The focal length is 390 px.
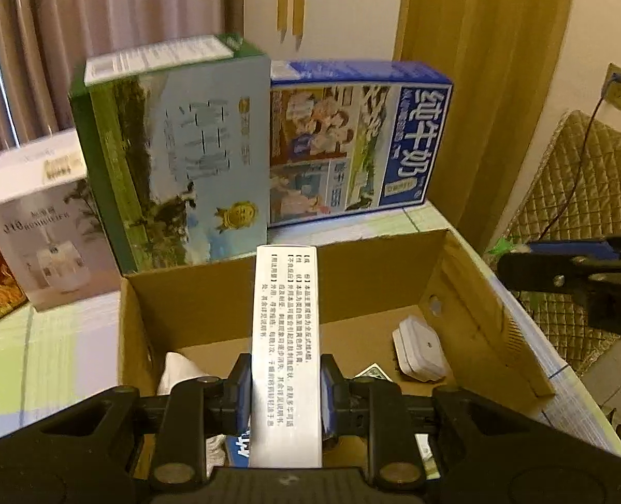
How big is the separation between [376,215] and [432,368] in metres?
0.298

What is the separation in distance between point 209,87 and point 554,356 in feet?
1.743

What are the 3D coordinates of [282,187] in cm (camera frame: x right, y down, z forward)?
(-3.8, -8.8, 52.1)

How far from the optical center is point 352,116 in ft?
1.573

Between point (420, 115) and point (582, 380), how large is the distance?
0.832m

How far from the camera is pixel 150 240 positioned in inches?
17.00

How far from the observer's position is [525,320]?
1.568 feet

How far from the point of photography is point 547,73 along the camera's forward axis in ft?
2.358

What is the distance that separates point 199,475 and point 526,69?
916 millimetres

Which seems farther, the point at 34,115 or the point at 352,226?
the point at 34,115

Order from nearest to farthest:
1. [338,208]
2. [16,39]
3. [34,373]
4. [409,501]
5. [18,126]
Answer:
[409,501] < [34,373] < [338,208] < [16,39] < [18,126]

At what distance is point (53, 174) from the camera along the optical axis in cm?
33.2

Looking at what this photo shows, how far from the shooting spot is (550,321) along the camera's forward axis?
83.2 centimetres

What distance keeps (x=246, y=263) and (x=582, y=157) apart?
777mm

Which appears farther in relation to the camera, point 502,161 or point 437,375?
point 502,161

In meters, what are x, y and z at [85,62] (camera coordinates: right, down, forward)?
(-0.248, -0.218, 0.343)

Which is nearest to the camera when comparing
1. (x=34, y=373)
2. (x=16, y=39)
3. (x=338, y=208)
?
(x=34, y=373)

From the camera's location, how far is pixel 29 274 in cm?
37.1

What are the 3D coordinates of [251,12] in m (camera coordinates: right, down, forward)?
(-0.169, -0.737, 1.008)

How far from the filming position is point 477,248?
105.7cm

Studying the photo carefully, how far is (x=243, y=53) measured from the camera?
351 mm

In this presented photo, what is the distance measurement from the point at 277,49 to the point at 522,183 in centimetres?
73.7

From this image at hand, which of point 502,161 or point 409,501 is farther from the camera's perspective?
point 502,161
